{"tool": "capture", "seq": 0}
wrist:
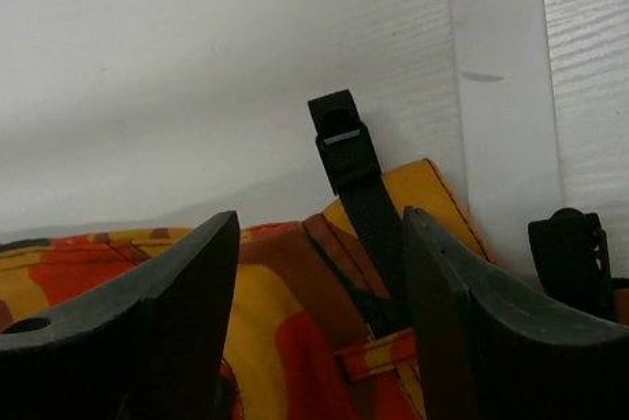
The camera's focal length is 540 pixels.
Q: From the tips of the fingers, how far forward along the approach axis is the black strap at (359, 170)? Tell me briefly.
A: Close to 0.9 in.
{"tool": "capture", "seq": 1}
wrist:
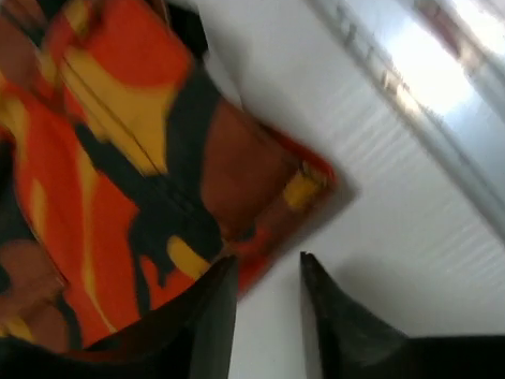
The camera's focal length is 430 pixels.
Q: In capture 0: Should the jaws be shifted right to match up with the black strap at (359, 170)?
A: yes
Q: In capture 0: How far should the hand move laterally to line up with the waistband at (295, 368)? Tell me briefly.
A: Maybe 0.4 in left.
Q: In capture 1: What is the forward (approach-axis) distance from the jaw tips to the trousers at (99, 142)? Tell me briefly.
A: Close to 2.0 in.
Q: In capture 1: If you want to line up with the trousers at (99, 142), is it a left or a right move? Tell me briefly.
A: Left, judging by the image.
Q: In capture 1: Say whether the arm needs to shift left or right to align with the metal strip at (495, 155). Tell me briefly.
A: Right!
